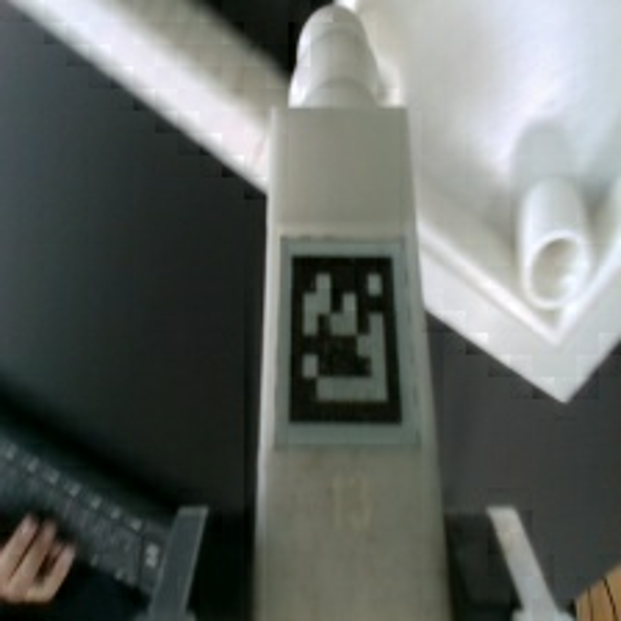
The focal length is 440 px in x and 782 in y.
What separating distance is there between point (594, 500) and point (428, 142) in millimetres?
244

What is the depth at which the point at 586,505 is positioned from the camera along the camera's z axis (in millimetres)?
363

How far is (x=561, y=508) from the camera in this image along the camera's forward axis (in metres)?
0.370

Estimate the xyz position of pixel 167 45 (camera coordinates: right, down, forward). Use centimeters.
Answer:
(-7.5, -7.4, 22.4)

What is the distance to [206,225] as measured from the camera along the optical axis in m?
0.302

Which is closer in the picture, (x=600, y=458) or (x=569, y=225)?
(x=569, y=225)

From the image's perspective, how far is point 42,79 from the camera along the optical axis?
0.274 m

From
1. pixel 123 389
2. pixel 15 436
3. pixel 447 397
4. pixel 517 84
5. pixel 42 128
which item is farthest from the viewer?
pixel 15 436

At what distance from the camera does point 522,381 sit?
0.315m

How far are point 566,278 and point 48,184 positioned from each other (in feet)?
1.098

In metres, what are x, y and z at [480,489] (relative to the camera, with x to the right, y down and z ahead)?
(0.142, 0.089, 0.376)

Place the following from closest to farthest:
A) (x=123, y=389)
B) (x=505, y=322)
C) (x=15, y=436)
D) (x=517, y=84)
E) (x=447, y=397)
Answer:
(x=517, y=84) < (x=505, y=322) < (x=447, y=397) < (x=123, y=389) < (x=15, y=436)

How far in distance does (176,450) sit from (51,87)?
0.223 metres

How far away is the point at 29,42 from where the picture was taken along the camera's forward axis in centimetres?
26.5

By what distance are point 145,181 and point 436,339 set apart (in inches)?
8.25

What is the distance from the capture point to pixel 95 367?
1.290ft

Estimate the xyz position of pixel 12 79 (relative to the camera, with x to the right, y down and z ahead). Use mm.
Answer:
(-192, -81, 278)

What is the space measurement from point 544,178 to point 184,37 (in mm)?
200

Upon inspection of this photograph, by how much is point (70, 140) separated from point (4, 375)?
0.217 metres

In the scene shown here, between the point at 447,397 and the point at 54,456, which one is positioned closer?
the point at 447,397

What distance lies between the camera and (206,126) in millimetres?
233

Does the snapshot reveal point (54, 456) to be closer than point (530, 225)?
No

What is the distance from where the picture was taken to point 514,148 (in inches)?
9.41
